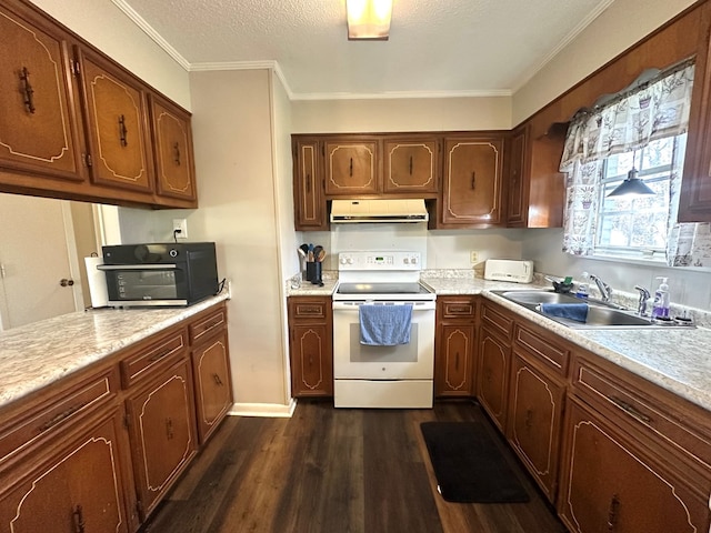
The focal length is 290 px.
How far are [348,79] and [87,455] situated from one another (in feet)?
8.39

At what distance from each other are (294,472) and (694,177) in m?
2.26

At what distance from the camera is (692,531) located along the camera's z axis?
79cm

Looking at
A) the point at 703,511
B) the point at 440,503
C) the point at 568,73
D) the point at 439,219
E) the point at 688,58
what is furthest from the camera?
the point at 439,219

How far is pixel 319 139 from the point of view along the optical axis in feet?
8.07

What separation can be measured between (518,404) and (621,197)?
54.4 inches

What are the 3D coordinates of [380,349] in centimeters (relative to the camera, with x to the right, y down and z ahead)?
(19, 62, 217)

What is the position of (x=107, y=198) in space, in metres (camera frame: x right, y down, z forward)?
(-1.22, -0.34, 1.43)

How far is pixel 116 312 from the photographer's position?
5.15 ft

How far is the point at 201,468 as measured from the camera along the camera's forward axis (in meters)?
1.71

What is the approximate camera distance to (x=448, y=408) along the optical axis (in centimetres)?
228

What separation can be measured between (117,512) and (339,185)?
2286mm

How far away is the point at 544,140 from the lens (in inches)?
84.2

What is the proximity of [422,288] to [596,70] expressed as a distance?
1.68m

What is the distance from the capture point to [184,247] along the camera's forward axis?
1685 mm

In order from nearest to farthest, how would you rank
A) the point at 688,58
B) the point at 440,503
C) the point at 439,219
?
1. the point at 688,58
2. the point at 440,503
3. the point at 439,219

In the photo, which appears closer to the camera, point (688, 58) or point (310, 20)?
point (688, 58)

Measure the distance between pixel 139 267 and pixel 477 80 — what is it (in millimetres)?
2654

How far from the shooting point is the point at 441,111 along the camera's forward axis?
246 centimetres

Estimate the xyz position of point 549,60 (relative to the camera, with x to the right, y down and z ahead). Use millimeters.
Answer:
(1290, -1371, 1932)

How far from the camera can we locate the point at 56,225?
1580mm

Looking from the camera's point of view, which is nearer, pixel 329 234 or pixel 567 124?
pixel 567 124

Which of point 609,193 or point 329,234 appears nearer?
point 609,193
